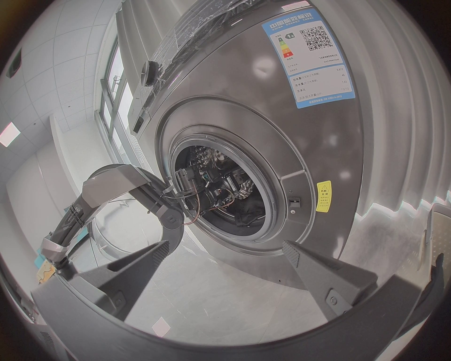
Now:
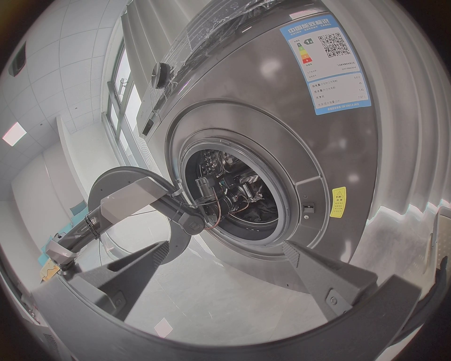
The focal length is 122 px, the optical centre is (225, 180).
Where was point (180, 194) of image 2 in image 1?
[170, 191]
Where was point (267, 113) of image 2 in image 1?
[250, 108]
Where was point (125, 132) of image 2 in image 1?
[118, 130]
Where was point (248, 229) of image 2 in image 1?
[238, 225]
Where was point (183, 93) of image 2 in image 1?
[171, 90]
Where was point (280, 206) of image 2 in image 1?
[267, 201]
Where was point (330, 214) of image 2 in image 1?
[316, 209]
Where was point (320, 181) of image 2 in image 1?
[305, 175]
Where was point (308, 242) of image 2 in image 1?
[297, 238]
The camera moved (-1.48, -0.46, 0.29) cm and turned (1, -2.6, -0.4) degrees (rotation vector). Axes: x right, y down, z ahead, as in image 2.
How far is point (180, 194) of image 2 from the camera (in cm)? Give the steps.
In image 1: (170, 191)
Lens distortion: small
Corrected for the turn = (170, 191) rotated by (-1, 2.6, 0.4) degrees = (176, 193)
Disparity in x = 176 - 180 = -4 px, too small to triangulate
Depth by eye ≈ 42.4 cm
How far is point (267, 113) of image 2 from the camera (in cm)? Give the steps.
In image 1: (250, 108)
Lens distortion: too large to triangulate
Depth by eye ≈ 13.9 cm
